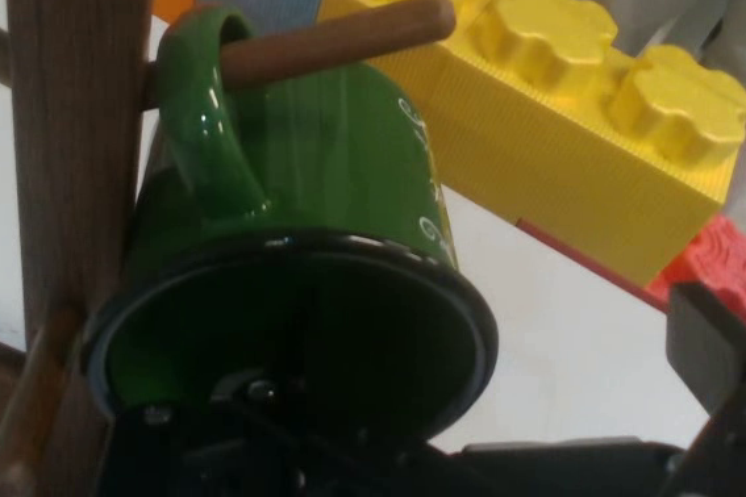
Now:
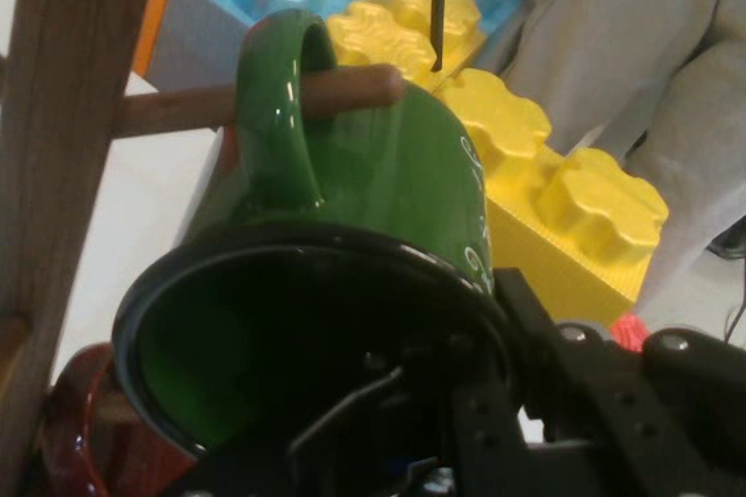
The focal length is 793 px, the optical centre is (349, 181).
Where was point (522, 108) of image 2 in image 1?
[585, 11]
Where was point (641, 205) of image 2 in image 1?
[722, 100]
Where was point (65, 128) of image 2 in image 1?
[83, 106]
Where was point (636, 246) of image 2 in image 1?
[720, 144]
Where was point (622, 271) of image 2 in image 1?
[708, 172]
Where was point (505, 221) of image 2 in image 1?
[576, 134]
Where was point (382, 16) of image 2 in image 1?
out of view
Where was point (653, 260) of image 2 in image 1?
[740, 157]
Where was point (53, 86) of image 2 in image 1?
[61, 61]
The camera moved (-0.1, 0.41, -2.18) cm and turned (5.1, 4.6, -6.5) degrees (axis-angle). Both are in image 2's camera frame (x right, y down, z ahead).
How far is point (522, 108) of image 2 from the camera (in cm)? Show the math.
In image 1: (585, 11)
Lens distortion: small
Corrected for the turn = (585, 11) rotated by (-5.1, -4.6, 6.5) degrees = (528, 109)
Shift in x = 528 − 522 = 6 px, too small to triangulate
Depth ≈ 90.3 cm
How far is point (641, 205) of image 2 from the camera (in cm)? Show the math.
In image 1: (722, 100)
Lens distortion: small
Corrected for the turn = (722, 100) rotated by (-5.1, -4.6, 6.5) degrees = (649, 210)
Shift in x = 649 − 641 = 8 px, too small to triangulate
Depth ≈ 85.4 cm
